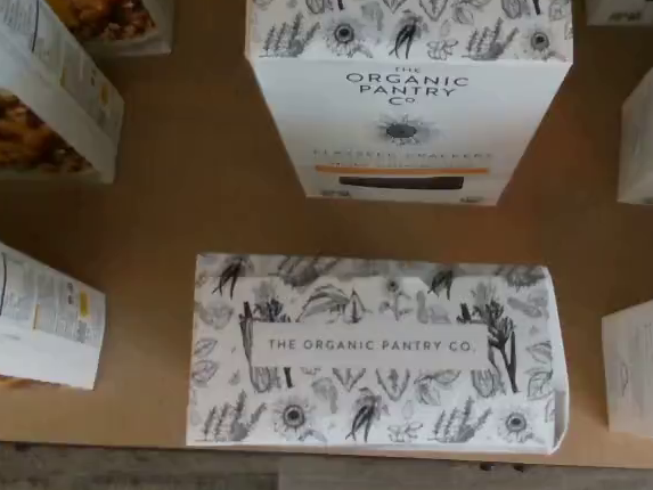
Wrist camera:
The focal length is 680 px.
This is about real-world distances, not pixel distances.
Question: What's the spatial distance between point (182, 26) and point (79, 419)? No need to be exact.
Answer: 26 cm.

Question: From where this photo was taken, how far away is point (522, 320)? No need to be exact.
Answer: 22 cm.

Question: Who is nearer to the camera, point (176, 256) or point (529, 348)?
Answer: Point (529, 348).

Question: What's the distance between point (529, 348) and point (522, 320)? No need to be exact.
Answer: 1 cm.

